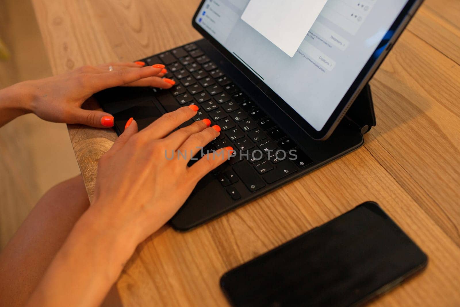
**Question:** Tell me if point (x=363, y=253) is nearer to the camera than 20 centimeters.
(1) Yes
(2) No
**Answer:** (2)

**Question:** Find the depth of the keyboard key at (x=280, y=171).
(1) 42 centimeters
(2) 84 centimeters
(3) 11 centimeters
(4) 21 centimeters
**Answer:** (1)

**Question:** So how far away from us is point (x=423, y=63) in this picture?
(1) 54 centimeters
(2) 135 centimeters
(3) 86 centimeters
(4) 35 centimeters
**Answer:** (1)

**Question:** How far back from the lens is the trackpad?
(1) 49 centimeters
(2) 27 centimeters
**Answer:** (1)

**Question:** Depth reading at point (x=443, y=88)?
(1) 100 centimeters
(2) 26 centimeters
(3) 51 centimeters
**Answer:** (3)

